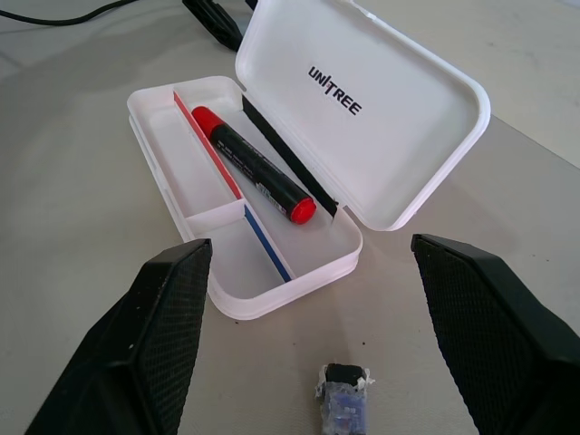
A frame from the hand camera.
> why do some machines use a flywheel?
a flywheel stores rotational energy and helps keep the machine's speed steady.
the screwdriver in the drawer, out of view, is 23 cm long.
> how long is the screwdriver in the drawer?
23 cm
> Can you tell how far point (206, 235) is from the camera? Measure in centimeters. Tell me briefly.
The photo places point (206, 235) at a depth of 21.1 centimeters.
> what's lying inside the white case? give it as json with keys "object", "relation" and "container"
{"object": "black and red marker", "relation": "in", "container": "white case"}
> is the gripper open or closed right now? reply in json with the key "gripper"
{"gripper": "open"}
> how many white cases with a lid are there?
just one
> Range to point (130, 217)? Measure in centimeters. Tell me briefly.
The camera is separated from point (130, 217) by 21.7 centimeters.
> what is distance of the spot at (344, 402) to the camera
Measure in centimeters. Use a full sentence.
In camera coordinates, the spot at (344, 402) has a depth of 14.5 centimeters.
> camera to the red marker at (255, 167) distance pls
Measure in centimeters. Use a full sentence.
The distance from the camera to the red marker at (255, 167) is 23.4 centimeters.
